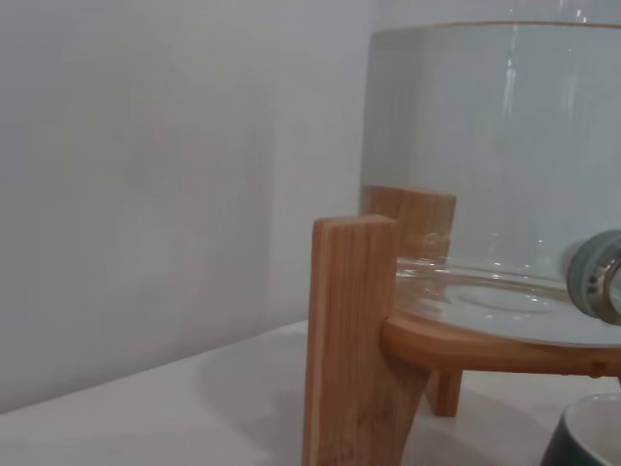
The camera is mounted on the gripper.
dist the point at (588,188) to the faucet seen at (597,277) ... 31 mm.
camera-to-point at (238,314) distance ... 487 mm.
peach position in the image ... Not visible.
